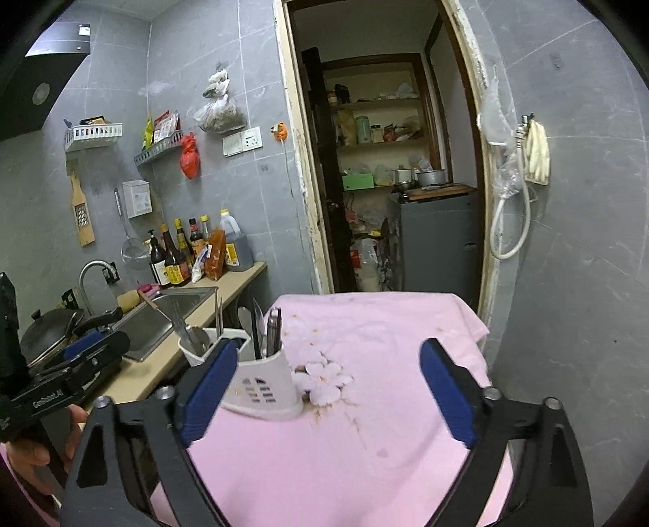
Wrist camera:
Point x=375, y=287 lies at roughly 190.5 cm from the camera.
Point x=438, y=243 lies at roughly 119.8 cm from the camera.
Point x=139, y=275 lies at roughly 86.3 cm from the camera.
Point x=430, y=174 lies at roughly 133.3 cm from the camera.
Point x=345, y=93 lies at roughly 168.4 cm from the camera.
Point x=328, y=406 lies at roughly 34.6 cm from the camera.
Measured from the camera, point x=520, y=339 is 76.8 cm away.
